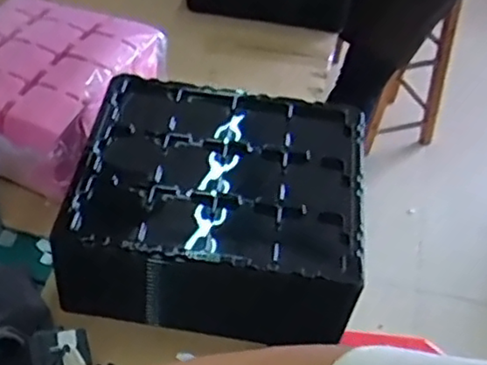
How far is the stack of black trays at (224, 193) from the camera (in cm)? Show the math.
Edge pixels: (50, 235), (363, 233)
Real size ≈ 44.1 cm
Size in the image = sqrt((363 - 50)^2 + (235 - 233)^2) = 313 px
Focal length ≈ 670 px
Depth = focal length * real size / size in the image = 670 * 44.1 / 313 = 94.4 cm
